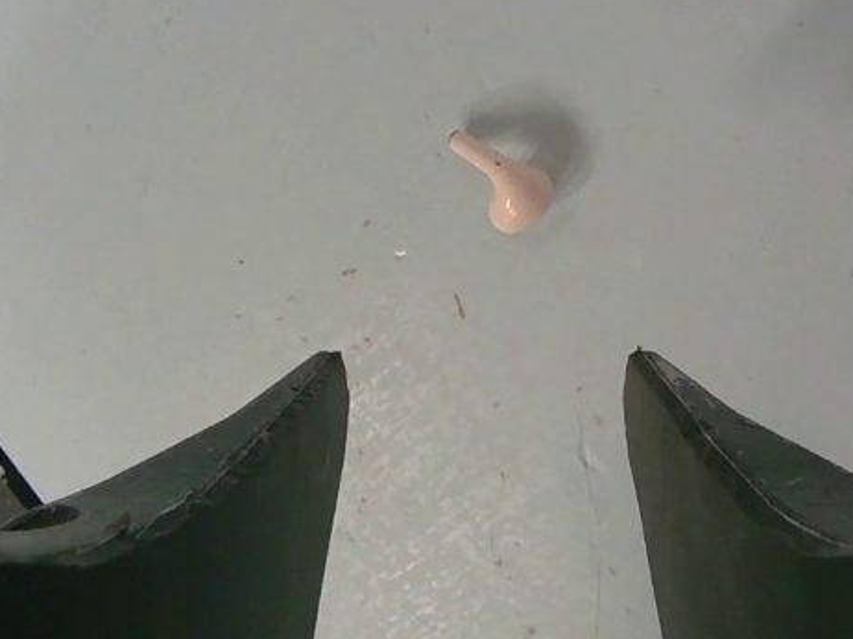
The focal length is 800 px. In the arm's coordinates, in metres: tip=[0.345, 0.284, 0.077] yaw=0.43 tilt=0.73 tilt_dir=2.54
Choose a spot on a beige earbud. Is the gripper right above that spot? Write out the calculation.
Beige earbud: pixel (523, 187)
Spot straight below the gripper: (591, 279)
Offset right in the picture ≈ -0.015 m
Offset up in the picture ≈ 0.025 m
Picture right, in the arm's axes = (cos(yaw), sin(yaw)) = (cos(0.43), sin(0.43)) = (0.909, 0.417)
Picture up, in the arm's axes = (-sin(yaw), cos(yaw)) = (-0.417, 0.909)
Move = offset right × picture right + offset up × picture up = -0.015 × (0.909, 0.417) + 0.025 × (-0.417, 0.909) = (-0.024, 0.016) m
New position = tip + move = (0.345, 0.284) + (-0.024, 0.016) = (0.321, 0.300) m
Length of the move = √((-0.024)² + 0.016²) = 0.029 m
Lined up (within 0.02 m)? 0.029 ≥ 0.02, so no
